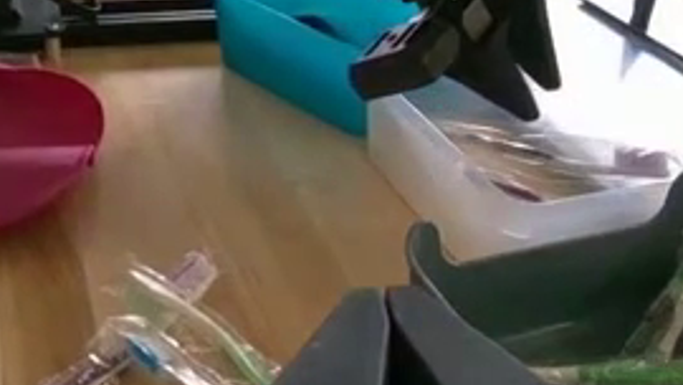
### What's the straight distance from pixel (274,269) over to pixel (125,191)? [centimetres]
11.5

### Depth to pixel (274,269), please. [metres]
0.445

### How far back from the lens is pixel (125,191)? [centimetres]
49.5

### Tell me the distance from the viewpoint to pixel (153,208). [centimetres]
48.0

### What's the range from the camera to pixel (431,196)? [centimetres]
48.0

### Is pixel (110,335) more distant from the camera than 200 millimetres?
yes

